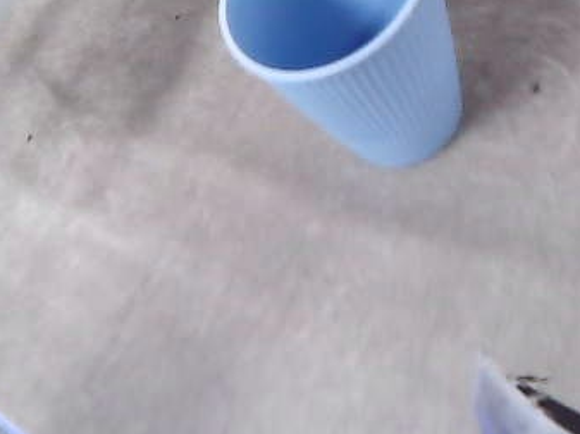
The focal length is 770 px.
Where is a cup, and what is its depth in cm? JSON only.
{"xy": [331, 4], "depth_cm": 34.7}
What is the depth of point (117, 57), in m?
0.475
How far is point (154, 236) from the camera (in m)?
0.416
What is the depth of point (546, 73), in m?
0.340
